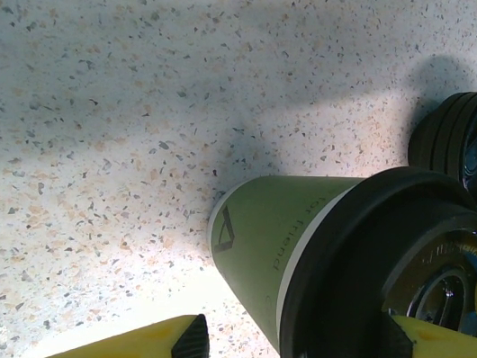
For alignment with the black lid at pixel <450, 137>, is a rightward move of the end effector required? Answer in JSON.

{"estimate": true}

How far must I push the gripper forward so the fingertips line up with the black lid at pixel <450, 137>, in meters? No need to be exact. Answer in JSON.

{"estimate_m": 0.15}

